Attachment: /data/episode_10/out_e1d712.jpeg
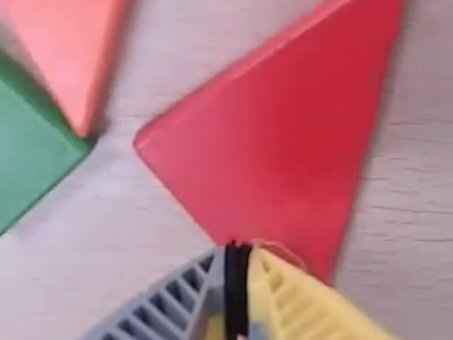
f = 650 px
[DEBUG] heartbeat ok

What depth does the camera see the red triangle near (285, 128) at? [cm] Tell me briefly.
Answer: About 13.8 centimetres from the camera.
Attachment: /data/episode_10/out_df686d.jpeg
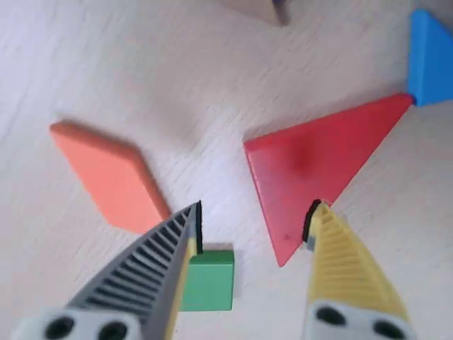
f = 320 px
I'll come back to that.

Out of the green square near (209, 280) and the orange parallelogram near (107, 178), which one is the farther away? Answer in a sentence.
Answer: The green square sits farther back.
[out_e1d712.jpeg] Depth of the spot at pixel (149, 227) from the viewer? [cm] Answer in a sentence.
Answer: Its depth is about 15.6 centimetres.
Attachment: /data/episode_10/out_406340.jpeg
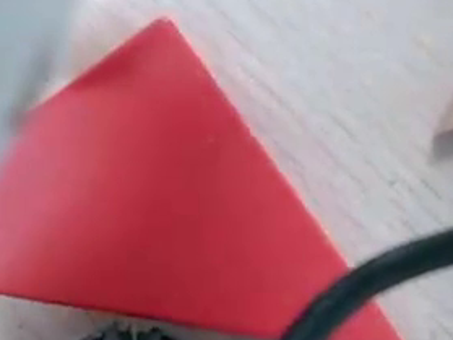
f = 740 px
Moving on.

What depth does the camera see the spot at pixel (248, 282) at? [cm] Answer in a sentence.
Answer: I'd estimate 12.9 centimetres.
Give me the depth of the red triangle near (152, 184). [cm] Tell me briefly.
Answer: About 12.8 centimetres from the camera.
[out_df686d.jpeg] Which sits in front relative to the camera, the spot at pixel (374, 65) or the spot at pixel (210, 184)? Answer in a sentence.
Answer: The spot at pixel (374, 65) is closest.
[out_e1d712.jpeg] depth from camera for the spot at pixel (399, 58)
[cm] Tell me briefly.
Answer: Roughly 13.3 centimetres.
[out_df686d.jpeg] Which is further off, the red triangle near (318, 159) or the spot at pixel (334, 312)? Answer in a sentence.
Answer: The red triangle near (318, 159) is more distant.
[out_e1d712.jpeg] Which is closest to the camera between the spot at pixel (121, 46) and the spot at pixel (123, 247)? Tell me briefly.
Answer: Looks like the spot at pixel (121, 46).
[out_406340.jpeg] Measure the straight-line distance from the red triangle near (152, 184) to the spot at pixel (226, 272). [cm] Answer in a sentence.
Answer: I'd say 2.0 centimetres.
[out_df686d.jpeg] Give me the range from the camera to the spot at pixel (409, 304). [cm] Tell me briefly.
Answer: About 18.6 centimetres.
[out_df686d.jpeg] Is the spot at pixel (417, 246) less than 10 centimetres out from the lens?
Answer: No.
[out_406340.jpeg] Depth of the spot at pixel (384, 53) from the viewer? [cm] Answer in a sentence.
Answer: The depth is 12.6 centimetres.
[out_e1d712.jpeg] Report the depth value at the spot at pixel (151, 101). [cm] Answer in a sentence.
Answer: The camera is 14.1 centimetres from the spot at pixel (151, 101).
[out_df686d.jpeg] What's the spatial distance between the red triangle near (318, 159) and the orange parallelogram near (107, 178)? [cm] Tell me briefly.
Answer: Around 9.1 centimetres, point to point.
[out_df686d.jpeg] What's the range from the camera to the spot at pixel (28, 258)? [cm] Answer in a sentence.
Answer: It's about 16.0 centimetres away.
